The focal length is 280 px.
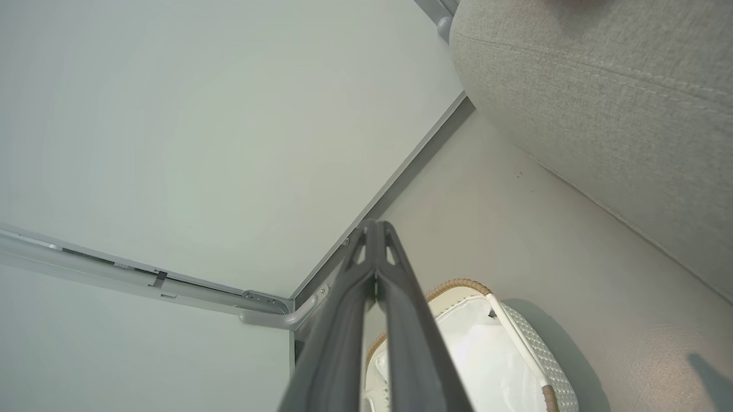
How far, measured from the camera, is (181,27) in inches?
19.92

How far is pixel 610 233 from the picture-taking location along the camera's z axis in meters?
0.405

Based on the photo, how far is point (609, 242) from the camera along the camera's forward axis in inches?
15.80

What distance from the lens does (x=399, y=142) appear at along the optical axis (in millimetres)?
737

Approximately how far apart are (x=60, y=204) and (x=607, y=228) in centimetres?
111.0

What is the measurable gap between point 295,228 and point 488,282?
21.21 inches

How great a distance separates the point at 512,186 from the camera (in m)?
0.566

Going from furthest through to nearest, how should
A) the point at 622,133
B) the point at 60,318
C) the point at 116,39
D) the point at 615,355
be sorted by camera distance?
the point at 60,318, the point at 116,39, the point at 615,355, the point at 622,133

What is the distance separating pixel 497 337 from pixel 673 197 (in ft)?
1.074

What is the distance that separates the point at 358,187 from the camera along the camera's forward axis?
0.793 metres

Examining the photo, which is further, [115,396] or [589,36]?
[115,396]

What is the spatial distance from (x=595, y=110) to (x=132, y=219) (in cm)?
91.9

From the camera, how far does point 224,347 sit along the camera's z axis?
0.735m

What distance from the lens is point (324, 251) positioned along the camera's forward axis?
35.85 inches

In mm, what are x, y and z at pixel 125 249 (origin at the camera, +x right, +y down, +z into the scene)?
(-657, 122, 748)

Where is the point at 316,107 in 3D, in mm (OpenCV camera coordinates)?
(-113, -222, 644)

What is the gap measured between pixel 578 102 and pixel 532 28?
3.18 inches

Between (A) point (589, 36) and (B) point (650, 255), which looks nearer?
(A) point (589, 36)

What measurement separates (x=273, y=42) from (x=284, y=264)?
629 mm

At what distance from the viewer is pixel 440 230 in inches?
26.56

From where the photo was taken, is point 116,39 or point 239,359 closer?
point 116,39

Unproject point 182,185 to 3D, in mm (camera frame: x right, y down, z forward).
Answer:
(-450, -48, 681)

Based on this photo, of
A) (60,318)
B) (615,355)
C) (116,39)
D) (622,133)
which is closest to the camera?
(622,133)
